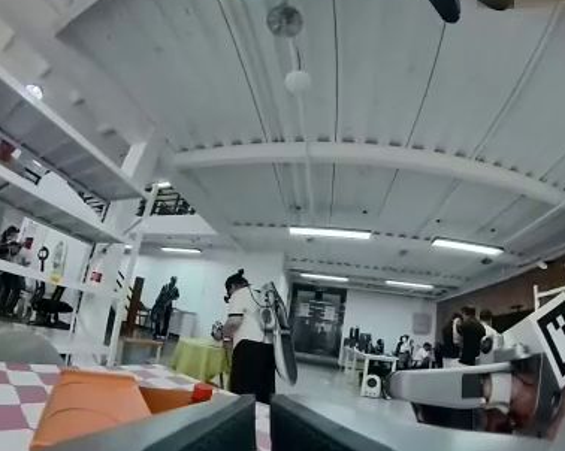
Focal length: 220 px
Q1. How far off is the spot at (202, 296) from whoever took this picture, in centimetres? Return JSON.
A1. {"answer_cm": 452.8}

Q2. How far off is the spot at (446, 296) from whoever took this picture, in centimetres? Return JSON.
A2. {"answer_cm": 510.9}

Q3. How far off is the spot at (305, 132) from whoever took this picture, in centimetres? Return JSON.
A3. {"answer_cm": 202.2}

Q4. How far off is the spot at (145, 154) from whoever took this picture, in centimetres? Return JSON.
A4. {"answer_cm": 215.2}

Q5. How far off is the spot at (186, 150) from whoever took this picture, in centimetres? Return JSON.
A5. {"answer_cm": 270.7}

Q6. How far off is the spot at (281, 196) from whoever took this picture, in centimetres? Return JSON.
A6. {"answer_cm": 342.7}

